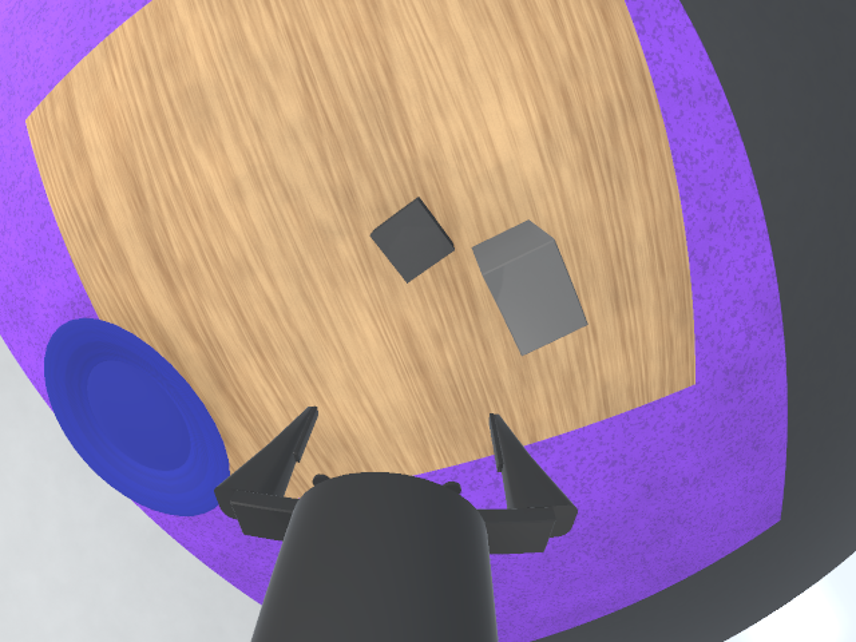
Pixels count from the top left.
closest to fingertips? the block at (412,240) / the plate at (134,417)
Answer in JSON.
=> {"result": "block"}
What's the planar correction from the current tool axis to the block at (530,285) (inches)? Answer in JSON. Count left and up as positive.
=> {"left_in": -2.1, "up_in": 1.9}
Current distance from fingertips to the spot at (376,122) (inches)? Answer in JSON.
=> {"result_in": 5.6}
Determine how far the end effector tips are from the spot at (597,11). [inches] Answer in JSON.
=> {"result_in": 8.9}
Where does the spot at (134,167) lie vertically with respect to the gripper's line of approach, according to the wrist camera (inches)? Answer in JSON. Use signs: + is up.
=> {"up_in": 4.3}
